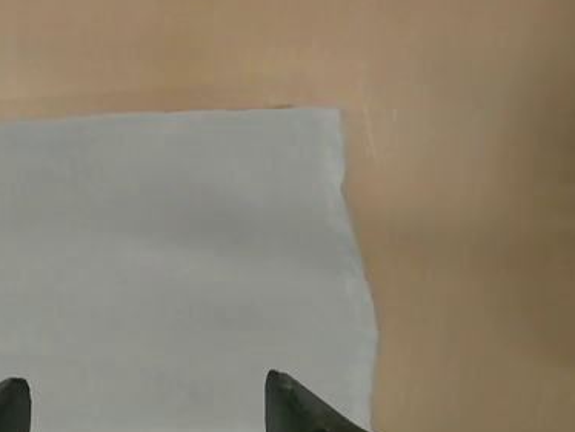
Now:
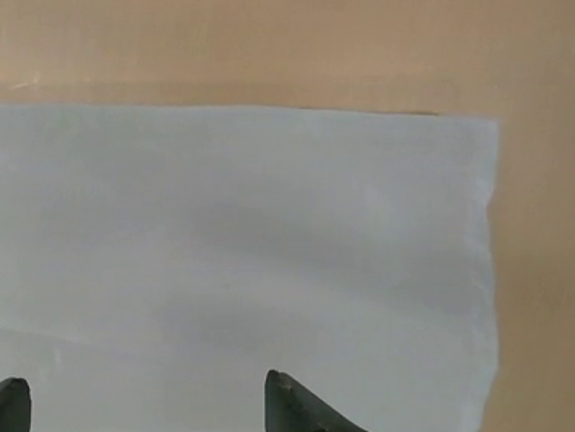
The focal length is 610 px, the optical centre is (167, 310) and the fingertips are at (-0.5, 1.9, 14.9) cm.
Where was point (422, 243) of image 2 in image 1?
[296, 224]
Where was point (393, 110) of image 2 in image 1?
[251, 106]
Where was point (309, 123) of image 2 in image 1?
[178, 124]
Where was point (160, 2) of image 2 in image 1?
[34, 22]
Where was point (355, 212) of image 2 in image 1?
[236, 201]
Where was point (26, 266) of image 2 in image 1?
out of view
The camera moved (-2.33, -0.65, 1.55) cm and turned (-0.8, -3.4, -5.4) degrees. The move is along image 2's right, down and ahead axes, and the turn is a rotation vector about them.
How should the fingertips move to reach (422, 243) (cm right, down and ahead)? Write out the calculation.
Same point in image 1: (296, 224)
Lens distortion: small
Corrected for the turn = (296, 224) rotated by (0.8, 3.4, 5.4) degrees = (343, 228)
Disparity in x = 343 - 422 = -79 px
Pixels from centre = 343 - 167 = 176 px
Depth = (focal length * move right - pixels from centre * move ahead) / disparity = (610 * (-2.33) - 176 * 1.55) / (-79) = (-1421.3 - 272.8) / (-79) = -1694.1 / (-79) = 21.4 cm
Right of the camera = (x - centre x) * depth / focal length = (422 - 167) * 21.4 / 610 = 8.9 cm
Down from the camera = (y - centre y) * depth / focal length = (243 - 310) * 21.4 / 610 = -2.4 cm
Offset = (right, down, depth) - fingertips = (8.9, -2.4, 21.4) - (-0.5, 1.9, 14.9) = (9.4, -4.3, 6.5) cm
Between the fingers? no
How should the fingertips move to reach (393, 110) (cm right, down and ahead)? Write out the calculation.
Same point in image 1: (251, 106)
Lens distortion: small
Corrected for the turn = (251, 106) rotated by (0.8, 3.4, 5.4) degrees = (308, 105)
Disparity in x = 308 - 393 = -85 px
Pixels from centre = 308 - 167 = 141 px
Depth = (focal length * move right - pixels from centre * move ahead) / disparity = (610 * (-2.33) - 141 * 1.55) / (-85) = (-1421.3 - 218.55) / (-85) = -1639.85 / (-85) = 19.3 cm
Right of the camera = (x - centre x) * depth / focal length = (393 - 167) * 19.3 / 610 = 7.2 cm
Down from the camera = (y - centre y) * depth / focal length = (110 - 310) * 19.3 / 610 = -6.3 cm
Offset = (right, down, depth) - fingertips = (7.2, -6.3, 19.3) - (-0.5, 1.9, 14.9) = (7.7, -8.2, 4.4) cm
Between the fingers? no
